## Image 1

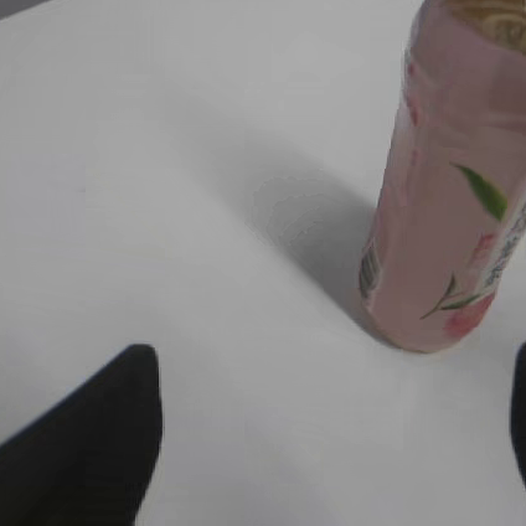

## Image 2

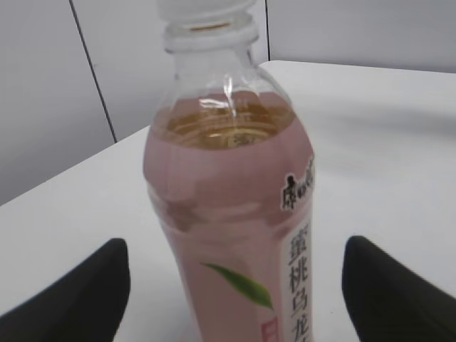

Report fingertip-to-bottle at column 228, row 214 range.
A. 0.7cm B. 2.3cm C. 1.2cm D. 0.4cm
B.
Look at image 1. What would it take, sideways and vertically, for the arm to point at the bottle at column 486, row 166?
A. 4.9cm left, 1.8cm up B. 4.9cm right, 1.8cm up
B.
